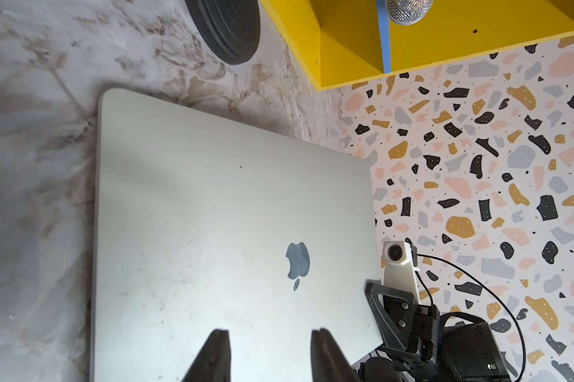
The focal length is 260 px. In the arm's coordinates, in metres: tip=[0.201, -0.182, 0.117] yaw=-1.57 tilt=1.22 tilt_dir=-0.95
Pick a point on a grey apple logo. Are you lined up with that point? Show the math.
Grey apple logo: at (298, 260)
Going straight down, the gripper lands at: (109, 310)
Error right in the picture ≈ 0.141 m
Error up in the picture ≈ 0.009 m
Picture right, in the arm's axes = (cos(yaw), sin(yaw)) = (cos(-1.57), sin(-1.57)) = (0.001, -1.000)
Picture up, in the arm's axes = (-sin(yaw), cos(yaw)) = (1.000, 0.001)
Move = error right × picture right + error up × picture up = 0.141 × (0.001, -1.000) + 0.009 × (1.000, 0.001) = (0.009, -0.141) m
Target = tip + move = (0.201, -0.182) + (0.009, -0.141) = (0.210, -0.323) m
Length of the move = √(0.009² + (-0.141)²) = 0.141 m
Lined up (within 0.02 m)? 0.141 ≥ 0.02, so no
